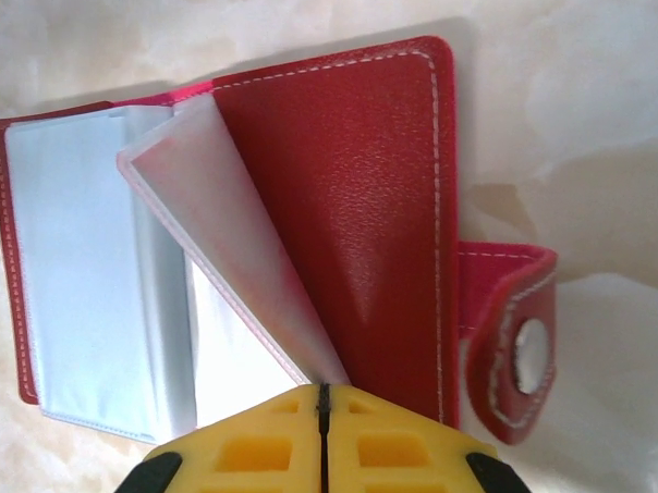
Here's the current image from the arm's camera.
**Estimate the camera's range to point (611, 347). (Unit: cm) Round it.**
Estimated at 8 cm.

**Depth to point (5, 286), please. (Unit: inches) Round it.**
I'd estimate 7 in.

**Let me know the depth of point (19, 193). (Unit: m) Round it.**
Approximately 0.13 m.

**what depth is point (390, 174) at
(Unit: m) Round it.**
That's 0.09 m.

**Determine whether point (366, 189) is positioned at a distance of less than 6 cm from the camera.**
Nope.

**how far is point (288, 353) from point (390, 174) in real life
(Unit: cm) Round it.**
The distance is about 4 cm.

